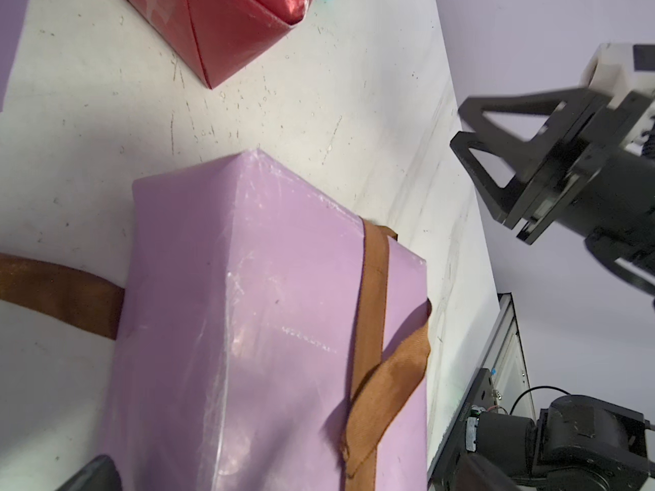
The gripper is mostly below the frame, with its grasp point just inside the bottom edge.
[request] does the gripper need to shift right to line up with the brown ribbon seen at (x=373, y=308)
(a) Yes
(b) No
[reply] (a) Yes
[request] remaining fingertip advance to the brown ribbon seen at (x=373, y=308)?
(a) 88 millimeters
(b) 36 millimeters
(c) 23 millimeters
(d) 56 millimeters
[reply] (d) 56 millimeters
